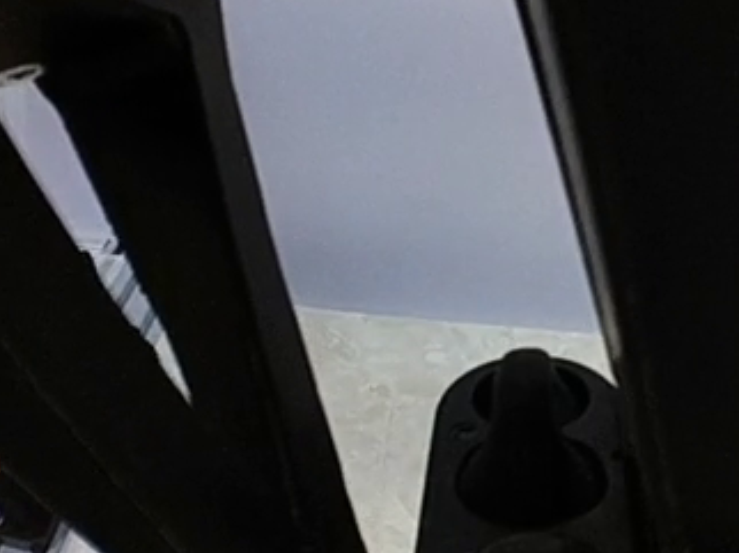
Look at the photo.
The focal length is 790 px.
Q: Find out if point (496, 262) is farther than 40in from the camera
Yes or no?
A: no
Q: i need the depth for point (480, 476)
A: 81mm
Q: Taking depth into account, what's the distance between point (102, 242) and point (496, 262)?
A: 350mm
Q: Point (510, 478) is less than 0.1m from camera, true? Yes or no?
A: yes
